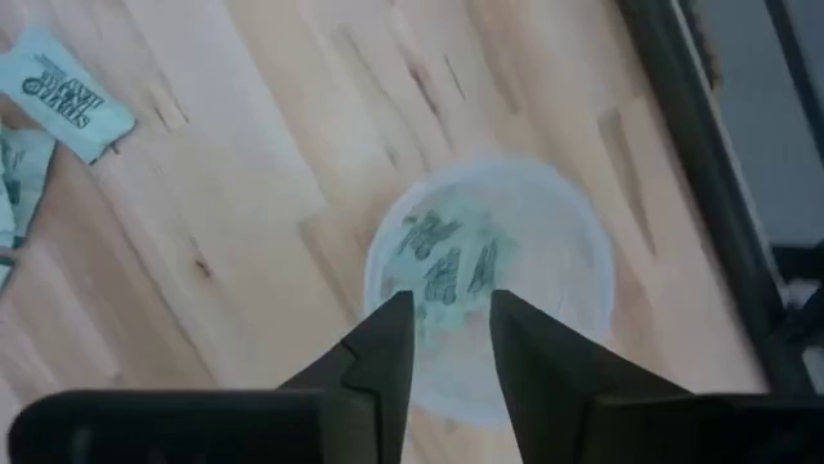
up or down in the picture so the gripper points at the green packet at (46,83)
up
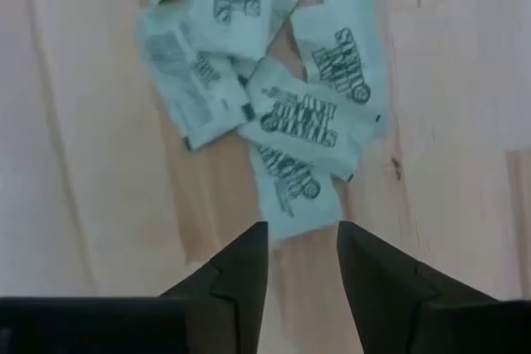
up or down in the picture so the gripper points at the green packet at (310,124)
up
